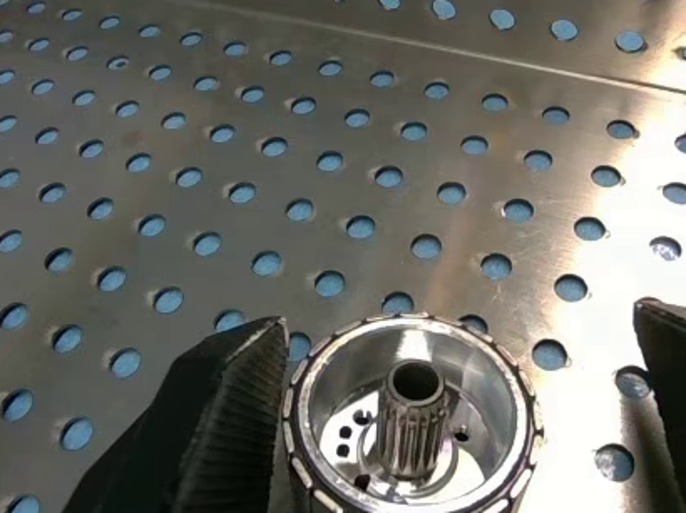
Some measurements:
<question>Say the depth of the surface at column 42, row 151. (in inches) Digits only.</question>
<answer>7.0</answer>
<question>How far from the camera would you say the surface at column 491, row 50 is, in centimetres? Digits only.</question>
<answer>17.8</answer>
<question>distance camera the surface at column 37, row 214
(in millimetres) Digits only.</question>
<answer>166</answer>
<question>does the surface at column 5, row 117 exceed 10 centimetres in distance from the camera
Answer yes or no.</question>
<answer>yes</answer>
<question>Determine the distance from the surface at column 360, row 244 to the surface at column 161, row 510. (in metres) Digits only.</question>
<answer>0.092</answer>
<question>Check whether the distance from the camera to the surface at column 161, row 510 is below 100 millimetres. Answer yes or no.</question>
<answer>yes</answer>
